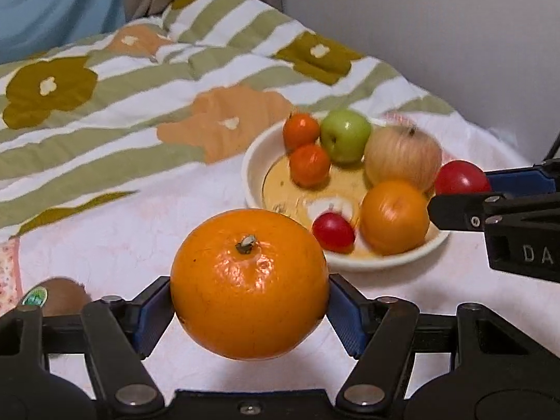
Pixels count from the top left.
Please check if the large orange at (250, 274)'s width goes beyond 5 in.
No

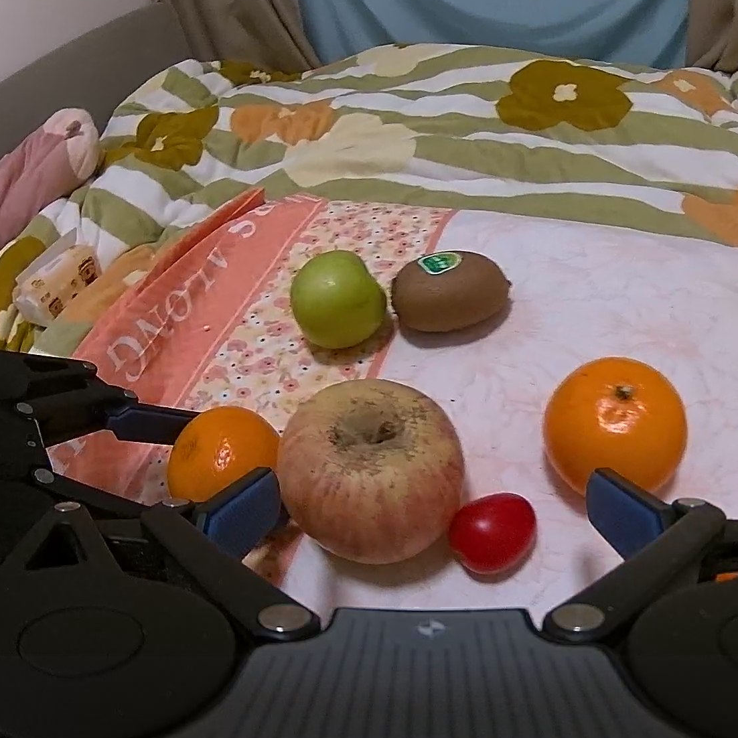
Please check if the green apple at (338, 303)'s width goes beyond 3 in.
No

